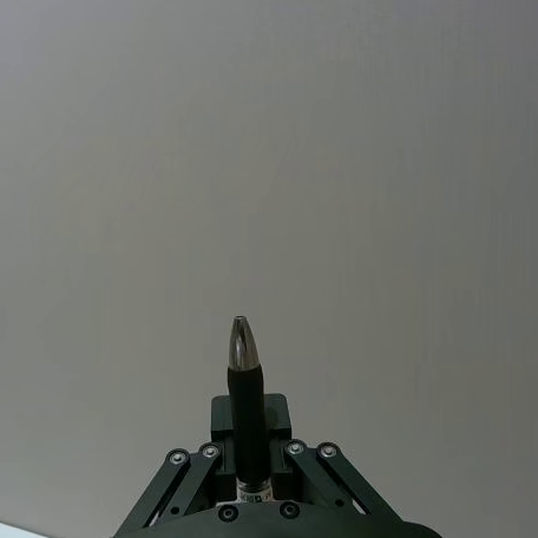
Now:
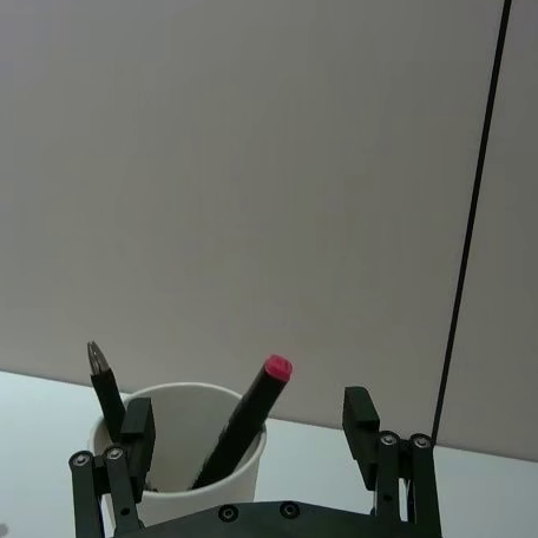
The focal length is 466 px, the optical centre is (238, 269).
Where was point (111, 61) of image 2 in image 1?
[180, 245]
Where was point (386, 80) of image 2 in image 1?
[527, 269]
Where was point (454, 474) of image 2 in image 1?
out of view
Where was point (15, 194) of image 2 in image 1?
[86, 374]
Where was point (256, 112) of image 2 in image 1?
[354, 303]
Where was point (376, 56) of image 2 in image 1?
[511, 240]
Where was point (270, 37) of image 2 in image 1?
[367, 219]
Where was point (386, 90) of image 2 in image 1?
[528, 281]
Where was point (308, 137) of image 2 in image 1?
[423, 332]
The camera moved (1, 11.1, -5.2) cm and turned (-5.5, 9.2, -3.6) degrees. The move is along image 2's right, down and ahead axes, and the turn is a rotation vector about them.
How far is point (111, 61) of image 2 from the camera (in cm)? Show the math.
In image 1: (180, 245)
Lens distortion: small
Corrected for the turn = (180, 245) rotated by (5.5, -9.2, 3.6) degrees = (104, 192)
Shift in y = 192 - 61 = 131 px
Pixels from centre = 192 - 269 = -77 px
Depth = (focal length × move down - pixels from centre × move ahead) / shift = (466 × 11.1 - (-77) × (-5.2)) / 131 = (5172.6 - 400.4) / 131 = 4772.2 / 131 = 36.4 cm
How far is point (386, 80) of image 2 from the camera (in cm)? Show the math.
In image 1: (527, 269)
Lens distortion: small
Corrected for the turn = (527, 269) rotated by (5.5, -9.2, 3.6) degrees = (433, 240)
Shift in y = 240 - 80 = 160 px
Pixels from centre = 240 - 269 = -29 px
Depth = (focal length × move down - pixels from centre × move ahead) / shift = (466 × 11.1 - (-29) × (-5.2)) / 160 = (5172.6 - 150.8) / 160 = 5021.8 / 160 = 31.4 cm
